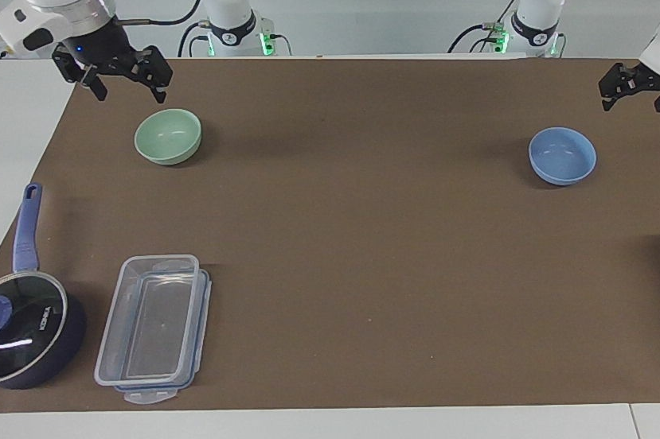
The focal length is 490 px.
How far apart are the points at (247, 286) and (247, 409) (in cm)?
20.5
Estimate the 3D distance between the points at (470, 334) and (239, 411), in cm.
40.1
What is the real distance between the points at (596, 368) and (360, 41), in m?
1.527
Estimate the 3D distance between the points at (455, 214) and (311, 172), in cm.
31.6
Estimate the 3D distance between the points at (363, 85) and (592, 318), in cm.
70.7
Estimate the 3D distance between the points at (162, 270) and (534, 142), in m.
0.789
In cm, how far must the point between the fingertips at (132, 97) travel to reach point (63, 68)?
9.9
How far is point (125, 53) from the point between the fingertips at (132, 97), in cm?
11.5
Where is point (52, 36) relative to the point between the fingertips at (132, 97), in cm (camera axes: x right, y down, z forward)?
0.0, -5.2, -18.3
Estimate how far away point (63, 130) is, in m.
1.098
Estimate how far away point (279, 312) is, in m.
0.873
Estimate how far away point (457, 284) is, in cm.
90.8
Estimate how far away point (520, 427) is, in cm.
77.2
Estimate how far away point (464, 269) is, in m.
0.925
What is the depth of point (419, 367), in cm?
82.4
